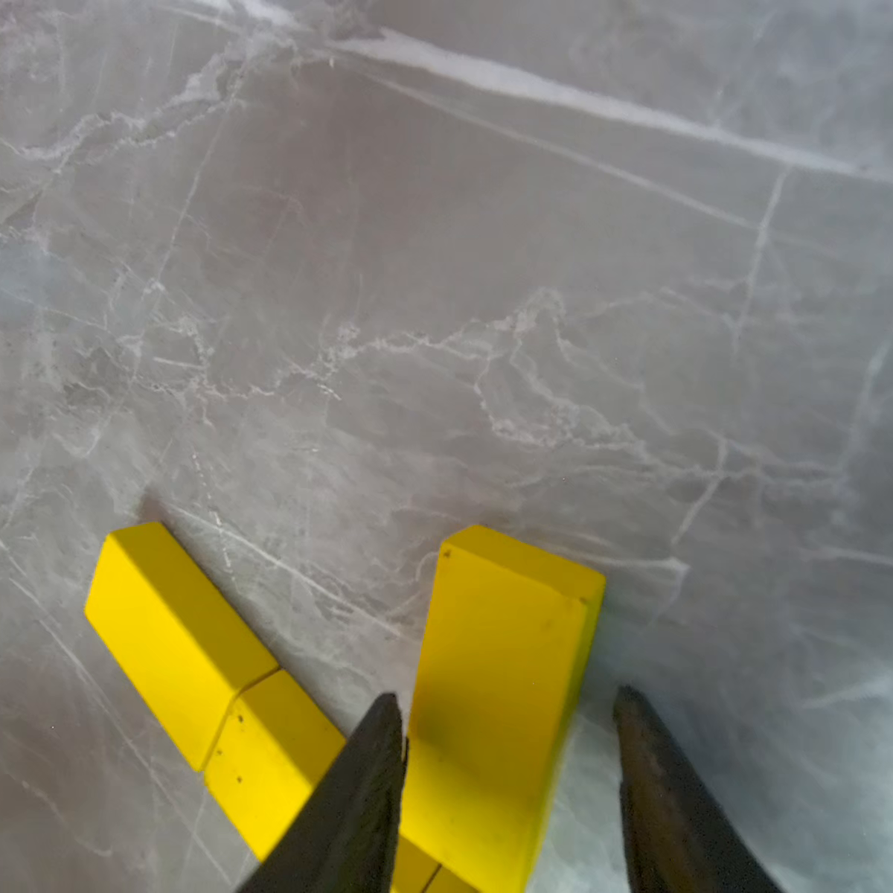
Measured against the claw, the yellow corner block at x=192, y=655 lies left.
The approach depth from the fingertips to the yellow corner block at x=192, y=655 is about 0.031 metres.
